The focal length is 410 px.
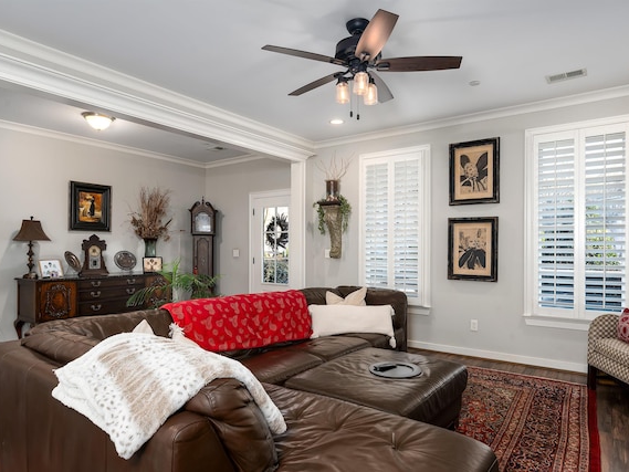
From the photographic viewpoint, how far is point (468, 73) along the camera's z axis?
3.36 metres

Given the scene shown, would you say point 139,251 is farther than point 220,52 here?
Yes

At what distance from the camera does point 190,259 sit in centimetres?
679

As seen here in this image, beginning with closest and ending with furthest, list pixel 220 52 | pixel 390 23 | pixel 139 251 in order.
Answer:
pixel 390 23 → pixel 220 52 → pixel 139 251

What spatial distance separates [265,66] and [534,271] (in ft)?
10.5

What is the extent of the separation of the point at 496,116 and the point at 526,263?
158cm

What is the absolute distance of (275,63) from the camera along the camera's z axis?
3201mm

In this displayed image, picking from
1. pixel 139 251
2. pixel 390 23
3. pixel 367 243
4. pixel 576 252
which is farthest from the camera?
pixel 139 251

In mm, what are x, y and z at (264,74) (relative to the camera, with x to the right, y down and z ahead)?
(-416, -1352, 3406)

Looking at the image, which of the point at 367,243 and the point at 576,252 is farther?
the point at 367,243

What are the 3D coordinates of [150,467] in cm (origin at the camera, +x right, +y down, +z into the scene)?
(-45, 63, 111)

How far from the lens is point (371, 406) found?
2.06 meters

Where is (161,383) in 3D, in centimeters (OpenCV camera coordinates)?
(-45, 43, 120)

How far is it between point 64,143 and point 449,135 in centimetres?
481

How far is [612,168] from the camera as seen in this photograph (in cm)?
367

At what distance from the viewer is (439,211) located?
4.62 metres

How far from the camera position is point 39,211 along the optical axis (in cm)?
506

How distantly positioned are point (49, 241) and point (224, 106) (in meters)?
2.91

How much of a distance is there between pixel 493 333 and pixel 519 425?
1692 millimetres

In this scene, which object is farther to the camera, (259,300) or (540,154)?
(540,154)

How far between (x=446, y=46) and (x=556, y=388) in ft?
9.53

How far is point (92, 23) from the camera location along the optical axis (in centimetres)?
264

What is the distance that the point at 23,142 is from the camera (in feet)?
16.2
